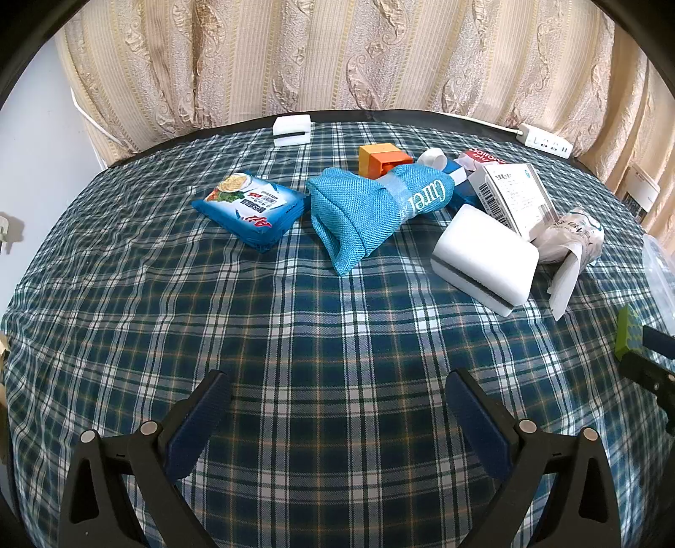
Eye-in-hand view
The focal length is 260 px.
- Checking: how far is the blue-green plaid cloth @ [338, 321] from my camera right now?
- 0.134 m
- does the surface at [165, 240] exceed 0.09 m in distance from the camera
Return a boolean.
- true
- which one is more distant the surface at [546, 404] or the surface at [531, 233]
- the surface at [531, 233]
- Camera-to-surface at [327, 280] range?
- 0.149 m
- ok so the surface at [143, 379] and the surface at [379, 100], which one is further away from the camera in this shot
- the surface at [379, 100]
